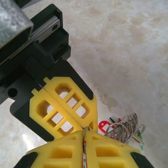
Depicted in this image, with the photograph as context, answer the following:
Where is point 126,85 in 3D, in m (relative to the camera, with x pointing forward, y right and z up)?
(0.315, 0.098, -0.004)

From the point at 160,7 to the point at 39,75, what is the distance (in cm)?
49.2

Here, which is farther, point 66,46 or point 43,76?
point 66,46

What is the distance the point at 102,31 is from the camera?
1.364 feet

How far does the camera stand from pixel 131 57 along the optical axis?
0.353 m

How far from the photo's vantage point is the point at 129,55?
357mm

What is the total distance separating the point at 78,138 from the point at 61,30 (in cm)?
9.5

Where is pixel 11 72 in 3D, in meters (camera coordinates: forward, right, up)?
(0.098, -0.052, 0.008)

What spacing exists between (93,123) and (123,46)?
0.310 metres

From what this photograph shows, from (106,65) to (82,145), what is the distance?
0.295m

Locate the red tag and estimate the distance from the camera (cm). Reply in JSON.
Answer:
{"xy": [104, 126], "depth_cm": 27.6}

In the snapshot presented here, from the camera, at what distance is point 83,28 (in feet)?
1.429

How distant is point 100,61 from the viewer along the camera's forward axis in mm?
361

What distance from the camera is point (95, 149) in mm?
69

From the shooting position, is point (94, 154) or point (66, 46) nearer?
point (94, 154)

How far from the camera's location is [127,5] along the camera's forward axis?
46.2 cm

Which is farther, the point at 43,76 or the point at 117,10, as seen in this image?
the point at 117,10

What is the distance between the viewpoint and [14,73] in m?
0.100
